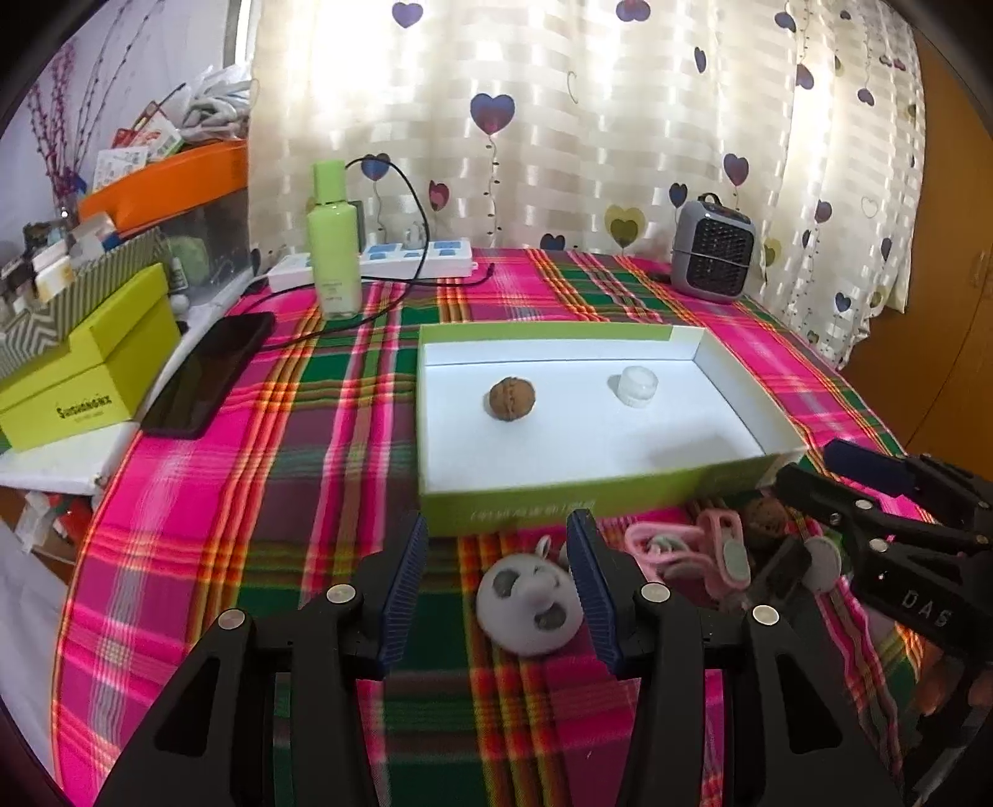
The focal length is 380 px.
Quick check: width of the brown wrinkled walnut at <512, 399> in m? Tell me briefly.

0.028 m

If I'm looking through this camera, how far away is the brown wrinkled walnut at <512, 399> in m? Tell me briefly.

That's 0.226 m.

